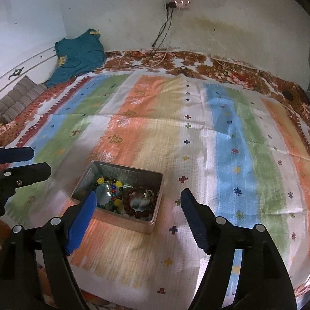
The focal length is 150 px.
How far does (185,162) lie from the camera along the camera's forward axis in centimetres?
34.0

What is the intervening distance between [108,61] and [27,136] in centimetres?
74.1

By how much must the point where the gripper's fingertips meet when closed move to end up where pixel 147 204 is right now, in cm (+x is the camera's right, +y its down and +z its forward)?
(-0.2, 5.6, 13.8)

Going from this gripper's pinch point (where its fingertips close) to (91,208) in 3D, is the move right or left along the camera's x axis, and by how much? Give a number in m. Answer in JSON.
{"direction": "left", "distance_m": 0.035}

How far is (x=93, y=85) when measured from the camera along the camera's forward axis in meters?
0.628

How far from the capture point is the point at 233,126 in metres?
0.418

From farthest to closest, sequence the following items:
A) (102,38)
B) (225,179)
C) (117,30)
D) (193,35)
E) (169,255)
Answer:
(102,38) → (117,30) → (193,35) → (225,179) → (169,255)

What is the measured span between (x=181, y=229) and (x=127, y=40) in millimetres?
1200

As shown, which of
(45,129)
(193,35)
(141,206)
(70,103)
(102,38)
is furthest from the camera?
(102,38)

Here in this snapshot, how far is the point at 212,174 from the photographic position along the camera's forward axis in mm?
316

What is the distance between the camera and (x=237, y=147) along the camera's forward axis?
367 millimetres

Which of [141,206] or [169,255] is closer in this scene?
[169,255]

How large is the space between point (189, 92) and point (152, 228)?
1.721 feet

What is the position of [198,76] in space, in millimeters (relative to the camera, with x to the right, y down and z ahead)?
(246, -430, 698)

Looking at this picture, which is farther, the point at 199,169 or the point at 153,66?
the point at 153,66

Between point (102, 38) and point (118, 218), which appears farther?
point (102, 38)

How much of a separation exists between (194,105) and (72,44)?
1.086m

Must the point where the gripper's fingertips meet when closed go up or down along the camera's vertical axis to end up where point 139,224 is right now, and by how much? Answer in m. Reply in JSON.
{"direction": "down", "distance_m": 0.062}

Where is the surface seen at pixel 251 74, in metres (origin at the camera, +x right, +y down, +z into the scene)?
(0.644, -0.515, 0.696)

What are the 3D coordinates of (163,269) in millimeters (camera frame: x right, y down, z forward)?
(19, 182, 182)

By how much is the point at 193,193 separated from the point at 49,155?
385mm

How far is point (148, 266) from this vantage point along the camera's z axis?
0.187 m

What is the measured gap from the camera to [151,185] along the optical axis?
0.887 feet

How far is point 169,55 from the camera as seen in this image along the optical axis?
831 millimetres

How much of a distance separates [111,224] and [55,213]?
12.7 cm

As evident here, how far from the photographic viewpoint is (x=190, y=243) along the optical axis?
21.0 centimetres

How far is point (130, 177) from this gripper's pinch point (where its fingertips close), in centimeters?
14.9
